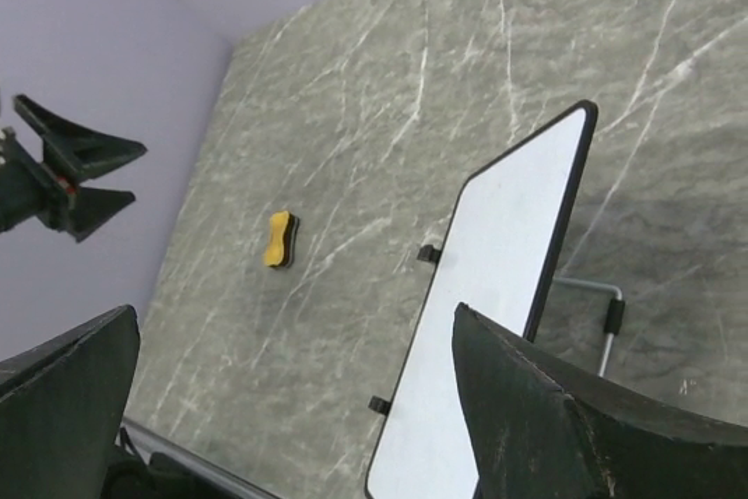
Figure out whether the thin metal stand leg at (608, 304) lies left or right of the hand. Confirmed: right.
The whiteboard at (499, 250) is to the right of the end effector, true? Yes.
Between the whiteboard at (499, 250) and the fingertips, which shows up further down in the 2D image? The fingertips are further down in the 2D image.
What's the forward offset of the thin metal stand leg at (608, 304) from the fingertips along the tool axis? The thin metal stand leg at (608, 304): 158 mm.
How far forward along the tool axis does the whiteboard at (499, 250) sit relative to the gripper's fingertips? 151 mm forward.
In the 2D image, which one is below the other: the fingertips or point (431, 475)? In the 2D image, point (431, 475) is below the fingertips.
